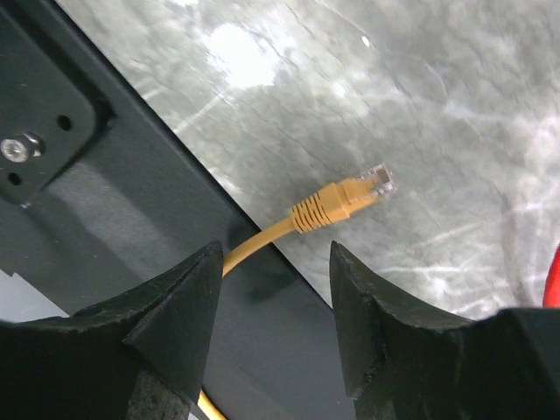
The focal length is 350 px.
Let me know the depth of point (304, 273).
That's 16.6 cm.
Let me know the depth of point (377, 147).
That's 13.6 cm.
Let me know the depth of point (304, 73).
That's 12.8 cm.
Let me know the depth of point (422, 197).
That's 14.3 cm.
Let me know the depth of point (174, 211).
That's 15.7 cm.
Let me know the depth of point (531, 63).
That's 11.7 cm.
